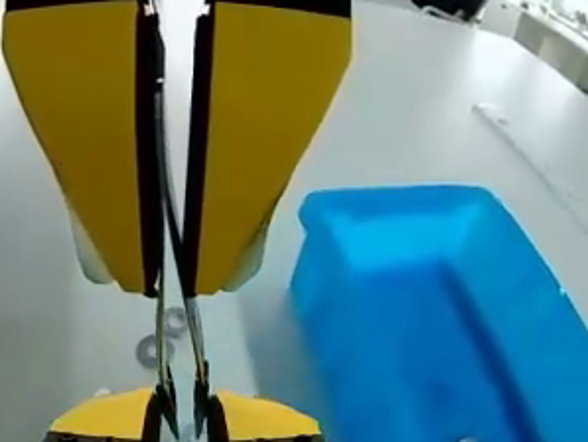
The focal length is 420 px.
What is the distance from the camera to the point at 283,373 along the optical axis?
0.170 meters

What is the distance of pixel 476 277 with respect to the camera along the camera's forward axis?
0.728ft

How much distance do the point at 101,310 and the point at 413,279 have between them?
0.531 feet

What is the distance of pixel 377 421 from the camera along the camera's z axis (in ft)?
0.424

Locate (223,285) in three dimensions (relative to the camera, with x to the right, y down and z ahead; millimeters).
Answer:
(-11, 11, 68)

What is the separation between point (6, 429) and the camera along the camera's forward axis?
0.380 ft

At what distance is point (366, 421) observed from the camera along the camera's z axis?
13.7 cm

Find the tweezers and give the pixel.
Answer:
(196, 344)

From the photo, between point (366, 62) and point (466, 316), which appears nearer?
point (466, 316)

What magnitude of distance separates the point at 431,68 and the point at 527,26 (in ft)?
9.344

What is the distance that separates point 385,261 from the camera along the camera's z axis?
0.220 meters

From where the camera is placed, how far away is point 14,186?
206mm

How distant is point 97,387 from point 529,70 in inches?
36.63

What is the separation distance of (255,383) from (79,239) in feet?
0.409

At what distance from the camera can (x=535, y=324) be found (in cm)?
18.2

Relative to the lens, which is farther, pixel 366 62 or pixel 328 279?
pixel 366 62

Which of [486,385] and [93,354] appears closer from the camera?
[93,354]

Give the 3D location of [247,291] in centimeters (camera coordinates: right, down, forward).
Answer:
(-2.2, 3.4, 19.8)
